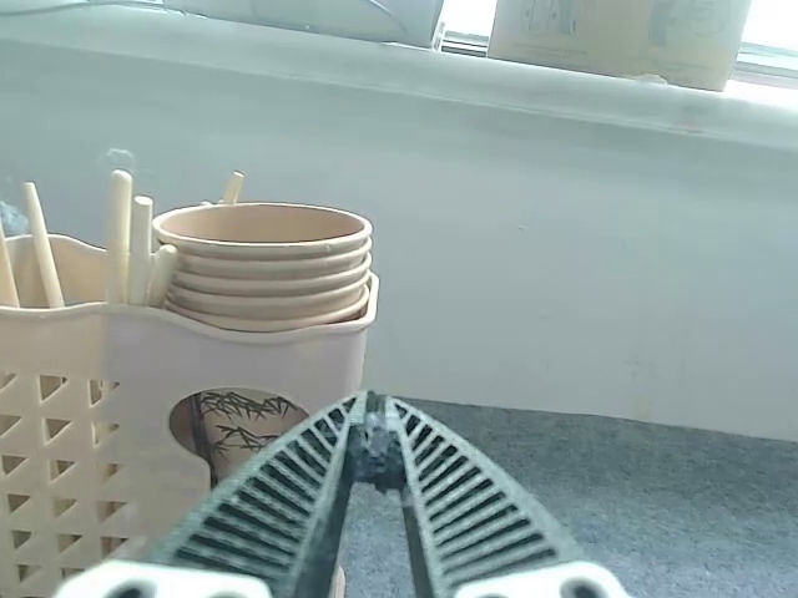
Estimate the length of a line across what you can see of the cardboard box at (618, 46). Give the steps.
Real size: about 17.8 cm
Edges: (489, 46), (740, 46)
Apparent size = 740 - 489 = 251 px
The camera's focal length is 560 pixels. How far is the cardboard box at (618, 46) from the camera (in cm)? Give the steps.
Depth = focal length * real size / apparent size = 560 * 17.8 / 251 = 39.7 cm
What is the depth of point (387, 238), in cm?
44.8
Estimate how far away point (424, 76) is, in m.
0.395
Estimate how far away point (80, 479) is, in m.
0.191
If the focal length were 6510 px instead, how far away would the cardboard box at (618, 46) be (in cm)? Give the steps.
Depth = focal length * real size / apparent size = 6510 * 17.8 / 251 = 461.7 cm
